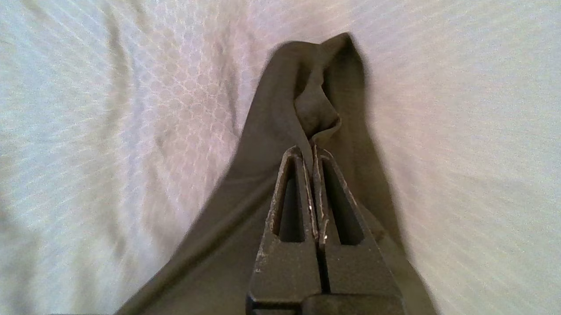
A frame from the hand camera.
the surface at (181, 116) depth value = 190 millimeters
the surface at (517, 229) depth value = 175 millimeters
the surface at (105, 114) depth value = 189 millimeters
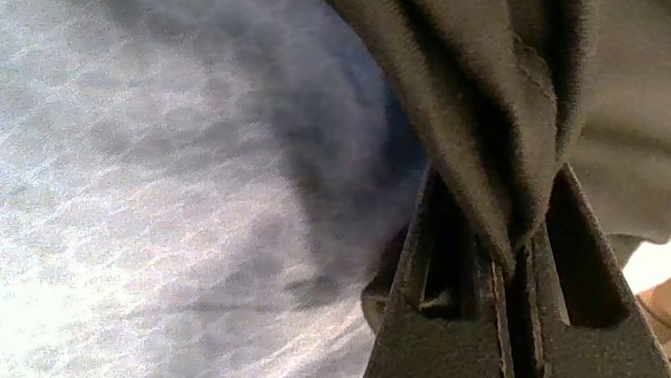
the surface at (333, 131) depth value = 128 millimeters
the surface at (659, 180) depth value = 170 millimeters
the surface at (36, 12) depth value = 100 millimeters
